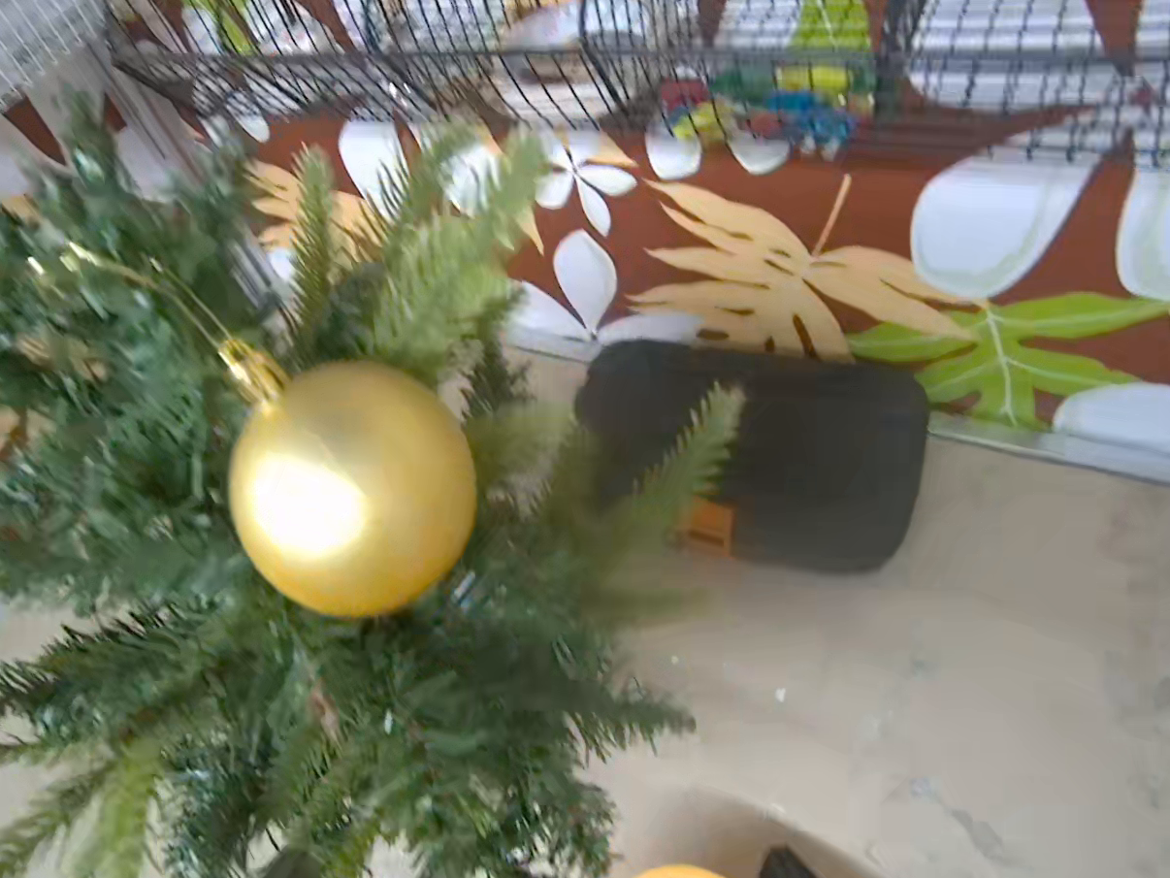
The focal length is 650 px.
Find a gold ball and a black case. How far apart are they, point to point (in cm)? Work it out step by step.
Gold ball: pixel (353, 500), depth ≈ 14.0 cm
Black case: pixel (819, 487), depth ≈ 42.7 cm
Offset in the image plane ≈ 22.6 cm
Depth offset = 42.7 − 14.0 = 28.7 cm
Straight-line distance = √(offset in the image plane² + depth offset²) = √(22.6² + 28.7²) = 36.5 cm
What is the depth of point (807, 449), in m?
0.443
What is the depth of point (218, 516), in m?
0.175
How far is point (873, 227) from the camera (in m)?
0.448
